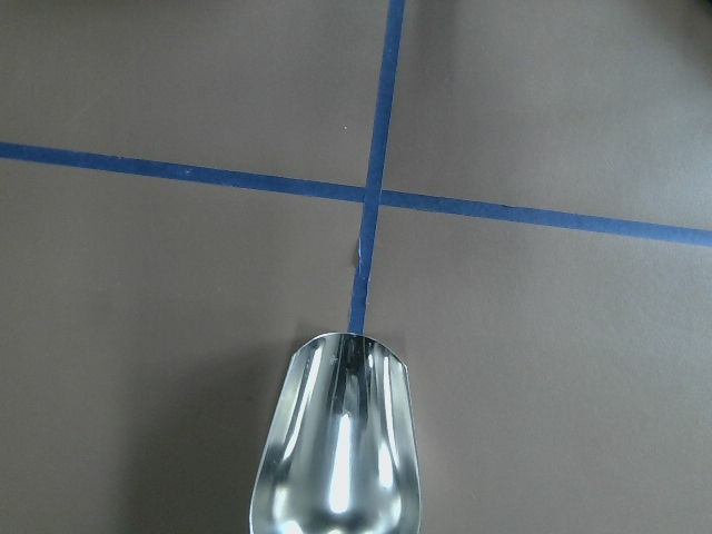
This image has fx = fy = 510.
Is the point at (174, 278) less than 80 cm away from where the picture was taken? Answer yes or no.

Yes

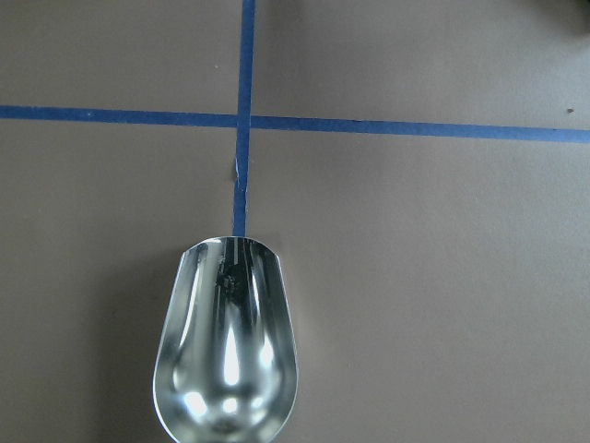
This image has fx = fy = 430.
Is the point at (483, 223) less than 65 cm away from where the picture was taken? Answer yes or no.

Yes

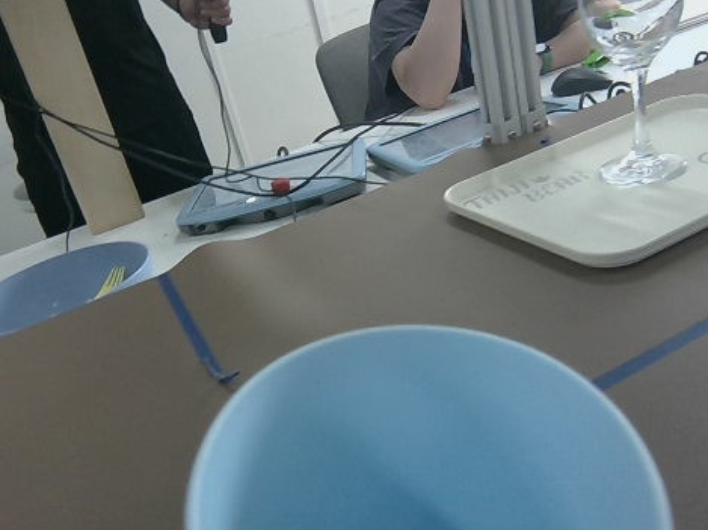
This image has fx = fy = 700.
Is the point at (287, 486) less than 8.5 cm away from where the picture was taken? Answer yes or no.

No

